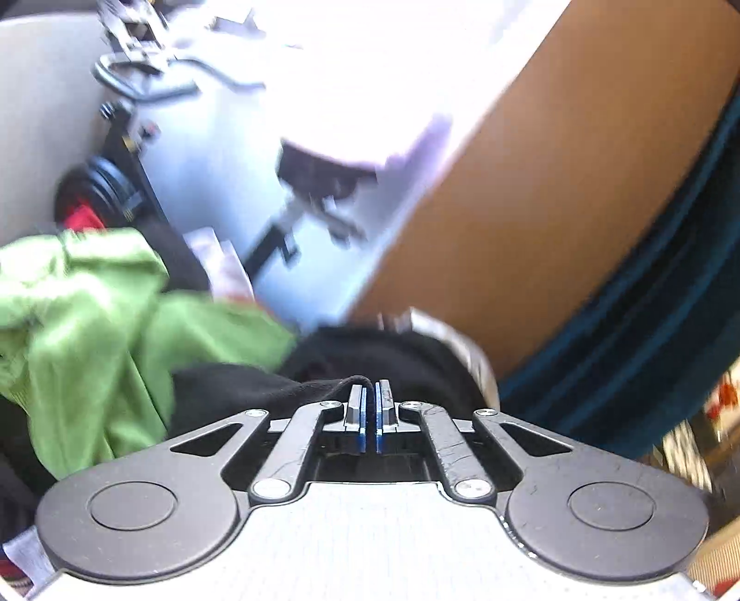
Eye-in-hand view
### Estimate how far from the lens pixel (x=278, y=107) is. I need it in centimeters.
60.2

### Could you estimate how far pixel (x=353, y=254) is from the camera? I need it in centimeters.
83.8

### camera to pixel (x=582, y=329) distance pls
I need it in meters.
0.511

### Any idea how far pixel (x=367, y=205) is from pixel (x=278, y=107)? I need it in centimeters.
31.5

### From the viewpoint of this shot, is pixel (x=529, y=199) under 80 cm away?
yes

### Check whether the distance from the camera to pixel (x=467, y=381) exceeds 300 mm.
yes

